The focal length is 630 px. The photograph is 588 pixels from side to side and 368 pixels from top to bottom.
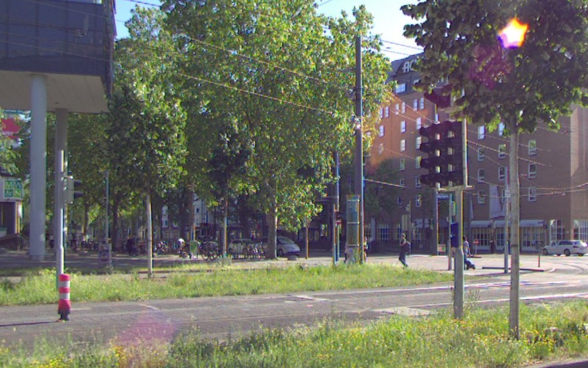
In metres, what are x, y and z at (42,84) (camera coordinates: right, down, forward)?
(-13.83, -5.23, 35.38)

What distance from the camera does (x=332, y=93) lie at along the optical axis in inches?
1594

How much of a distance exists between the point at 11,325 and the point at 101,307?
288cm

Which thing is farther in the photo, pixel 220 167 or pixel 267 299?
pixel 220 167

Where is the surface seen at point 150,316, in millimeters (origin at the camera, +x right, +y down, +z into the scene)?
(-2690, 2394, 11789)

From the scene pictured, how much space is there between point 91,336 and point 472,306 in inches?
274

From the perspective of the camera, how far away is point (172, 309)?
12543 millimetres

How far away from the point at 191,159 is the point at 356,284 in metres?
25.0

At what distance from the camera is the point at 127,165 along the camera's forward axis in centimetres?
1919

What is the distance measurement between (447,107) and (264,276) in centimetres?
1153

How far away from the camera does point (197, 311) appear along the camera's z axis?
12.3 metres

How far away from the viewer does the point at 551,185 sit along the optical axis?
7504 centimetres

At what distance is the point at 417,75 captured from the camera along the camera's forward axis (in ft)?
29.0

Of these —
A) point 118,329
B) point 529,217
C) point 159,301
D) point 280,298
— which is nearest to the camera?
point 118,329

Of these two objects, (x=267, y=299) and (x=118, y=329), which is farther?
(x=267, y=299)

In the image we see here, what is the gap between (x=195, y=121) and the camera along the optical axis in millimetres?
37617

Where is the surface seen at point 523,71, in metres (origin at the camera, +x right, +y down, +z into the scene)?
(2.94, -1.37, 8.13)

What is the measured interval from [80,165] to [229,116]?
110ft

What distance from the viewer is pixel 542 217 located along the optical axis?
249 ft

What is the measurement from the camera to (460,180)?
1030 centimetres

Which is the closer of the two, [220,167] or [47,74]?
[220,167]

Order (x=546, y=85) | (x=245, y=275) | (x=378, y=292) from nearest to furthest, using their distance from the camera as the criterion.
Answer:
(x=546, y=85)
(x=378, y=292)
(x=245, y=275)

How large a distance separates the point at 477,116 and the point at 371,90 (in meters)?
33.1
